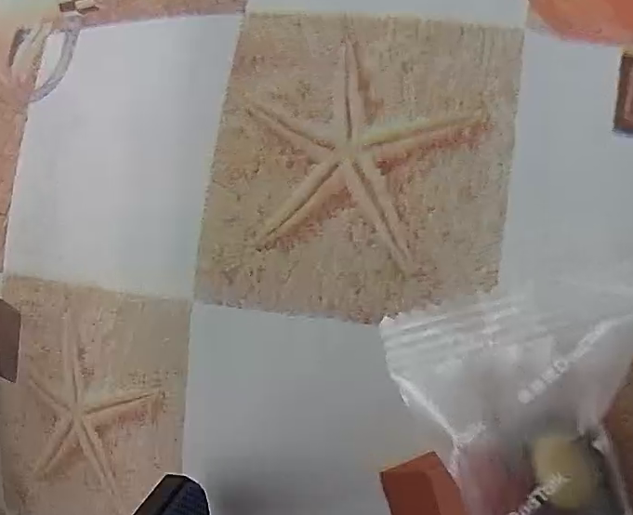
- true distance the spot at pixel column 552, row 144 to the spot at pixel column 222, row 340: 7.6 cm.
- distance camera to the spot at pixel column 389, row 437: 10.6 cm.
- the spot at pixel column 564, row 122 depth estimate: 10.2 cm.
